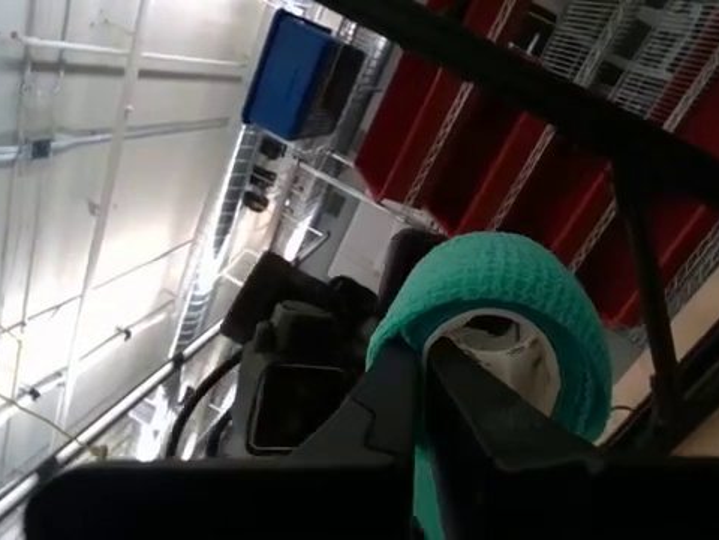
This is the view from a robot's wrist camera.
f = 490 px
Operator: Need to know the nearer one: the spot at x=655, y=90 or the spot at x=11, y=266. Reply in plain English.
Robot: The spot at x=655, y=90, by the look of it.
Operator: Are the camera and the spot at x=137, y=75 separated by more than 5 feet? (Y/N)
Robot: Y
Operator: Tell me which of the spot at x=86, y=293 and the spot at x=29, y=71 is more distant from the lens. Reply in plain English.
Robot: The spot at x=86, y=293 lies farther out.
